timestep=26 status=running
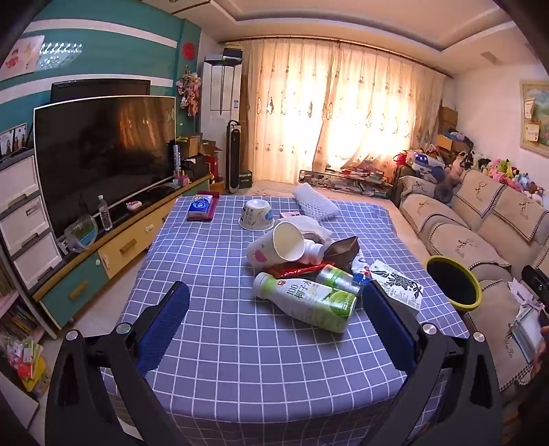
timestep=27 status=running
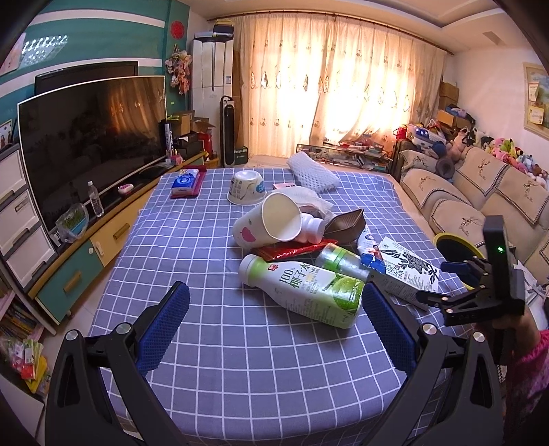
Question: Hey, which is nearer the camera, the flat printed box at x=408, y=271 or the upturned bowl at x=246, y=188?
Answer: the flat printed box

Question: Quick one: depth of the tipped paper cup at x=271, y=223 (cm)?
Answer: approx. 27.1cm

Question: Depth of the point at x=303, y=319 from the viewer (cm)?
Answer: approx. 23.3cm

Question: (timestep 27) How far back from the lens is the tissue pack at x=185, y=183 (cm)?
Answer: approx. 46.2cm

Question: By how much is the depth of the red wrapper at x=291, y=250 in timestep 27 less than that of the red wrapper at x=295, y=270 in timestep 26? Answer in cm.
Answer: 4.9cm

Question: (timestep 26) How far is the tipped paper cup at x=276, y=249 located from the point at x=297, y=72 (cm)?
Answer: approx. 296.3cm

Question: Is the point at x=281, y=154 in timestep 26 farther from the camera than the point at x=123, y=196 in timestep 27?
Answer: yes

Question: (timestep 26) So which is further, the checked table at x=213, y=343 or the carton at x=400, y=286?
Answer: the carton

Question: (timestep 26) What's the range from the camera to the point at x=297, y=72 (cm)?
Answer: approx. 233.3cm

